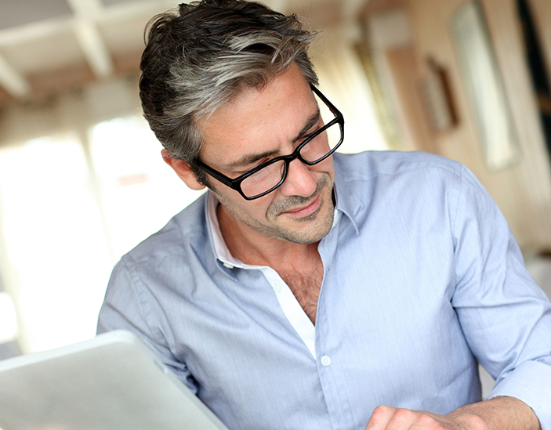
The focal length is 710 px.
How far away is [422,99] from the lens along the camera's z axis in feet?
21.1

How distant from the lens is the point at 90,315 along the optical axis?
6610 millimetres

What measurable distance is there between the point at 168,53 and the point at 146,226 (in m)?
5.67

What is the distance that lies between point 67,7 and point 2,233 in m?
3.39

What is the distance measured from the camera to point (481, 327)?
3.82 ft

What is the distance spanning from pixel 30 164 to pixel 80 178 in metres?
0.49

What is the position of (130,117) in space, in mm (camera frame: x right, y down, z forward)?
(-1390, -931, 6806)

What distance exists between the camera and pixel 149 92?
1248mm

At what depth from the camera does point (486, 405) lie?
0.98 metres

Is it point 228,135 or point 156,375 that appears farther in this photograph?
point 228,135

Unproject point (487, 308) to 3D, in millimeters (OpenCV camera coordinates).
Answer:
(347, 152, 1153)

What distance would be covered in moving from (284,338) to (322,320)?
0.07 m

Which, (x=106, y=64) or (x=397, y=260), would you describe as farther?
(x=106, y=64)

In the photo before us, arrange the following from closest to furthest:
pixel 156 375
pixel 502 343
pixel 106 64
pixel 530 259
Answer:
pixel 156 375
pixel 502 343
pixel 530 259
pixel 106 64

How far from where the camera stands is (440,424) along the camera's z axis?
33.8 inches

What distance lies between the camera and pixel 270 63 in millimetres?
1128

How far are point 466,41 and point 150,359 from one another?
4.38 metres

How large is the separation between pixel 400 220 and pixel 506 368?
303 mm

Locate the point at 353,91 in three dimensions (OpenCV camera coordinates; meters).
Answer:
(0.75, -1.20, 6.87)

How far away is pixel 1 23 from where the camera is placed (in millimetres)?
3760

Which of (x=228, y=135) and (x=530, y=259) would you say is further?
(x=530, y=259)

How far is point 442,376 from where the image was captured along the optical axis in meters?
1.20

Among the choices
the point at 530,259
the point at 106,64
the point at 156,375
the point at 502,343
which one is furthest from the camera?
the point at 106,64
